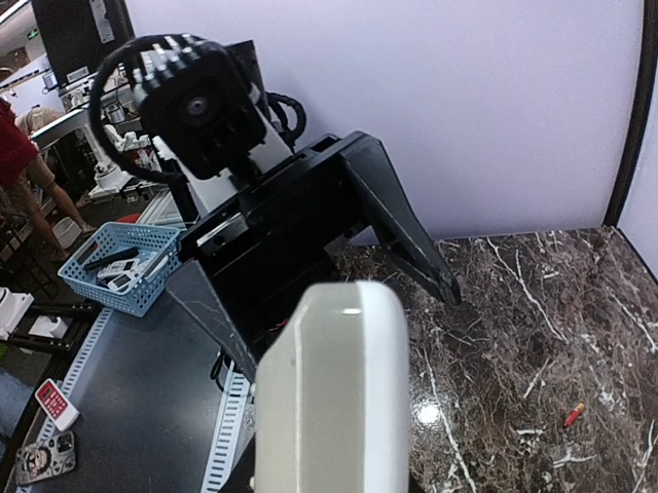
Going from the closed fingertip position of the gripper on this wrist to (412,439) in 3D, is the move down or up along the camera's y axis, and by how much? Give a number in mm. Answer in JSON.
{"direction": "down", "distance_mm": 202}

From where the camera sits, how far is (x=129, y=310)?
654mm

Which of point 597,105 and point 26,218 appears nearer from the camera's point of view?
point 597,105

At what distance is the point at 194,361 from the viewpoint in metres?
0.56

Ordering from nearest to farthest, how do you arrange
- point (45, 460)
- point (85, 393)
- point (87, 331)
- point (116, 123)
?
point (45, 460), point (85, 393), point (87, 331), point (116, 123)

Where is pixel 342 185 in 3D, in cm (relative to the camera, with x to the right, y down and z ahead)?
(1.1, -2.9, 16.3)

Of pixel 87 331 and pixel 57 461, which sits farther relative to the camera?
pixel 87 331

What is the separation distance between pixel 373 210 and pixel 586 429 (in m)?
0.48

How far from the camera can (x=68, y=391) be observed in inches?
20.68

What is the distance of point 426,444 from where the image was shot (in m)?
0.40

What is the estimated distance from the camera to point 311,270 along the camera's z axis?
0.18m

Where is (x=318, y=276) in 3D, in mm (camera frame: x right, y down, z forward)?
(-1, 16, 187)

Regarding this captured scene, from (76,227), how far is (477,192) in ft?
10.42

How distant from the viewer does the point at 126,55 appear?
0.349 feet

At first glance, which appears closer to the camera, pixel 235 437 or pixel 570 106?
pixel 235 437

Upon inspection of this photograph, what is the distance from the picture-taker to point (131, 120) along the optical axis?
31.60 inches

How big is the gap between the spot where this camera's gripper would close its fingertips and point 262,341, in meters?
0.08

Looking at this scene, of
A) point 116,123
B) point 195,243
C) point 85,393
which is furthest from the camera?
point 116,123

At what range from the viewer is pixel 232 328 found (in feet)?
0.41

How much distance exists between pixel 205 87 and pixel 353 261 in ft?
1.99

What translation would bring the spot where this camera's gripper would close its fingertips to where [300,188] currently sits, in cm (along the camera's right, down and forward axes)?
(-0.9, -7.8, 6.2)

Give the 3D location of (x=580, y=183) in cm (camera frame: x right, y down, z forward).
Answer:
(59.3, -14.6, 64.0)

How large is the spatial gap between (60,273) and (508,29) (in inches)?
42.58

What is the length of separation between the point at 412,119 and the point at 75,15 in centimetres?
74.8

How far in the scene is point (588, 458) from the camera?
0.31 meters

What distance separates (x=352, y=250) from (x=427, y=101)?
1.090 ft

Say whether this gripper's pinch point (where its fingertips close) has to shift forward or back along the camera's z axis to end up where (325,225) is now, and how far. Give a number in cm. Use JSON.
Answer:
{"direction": "forward", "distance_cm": 7.9}
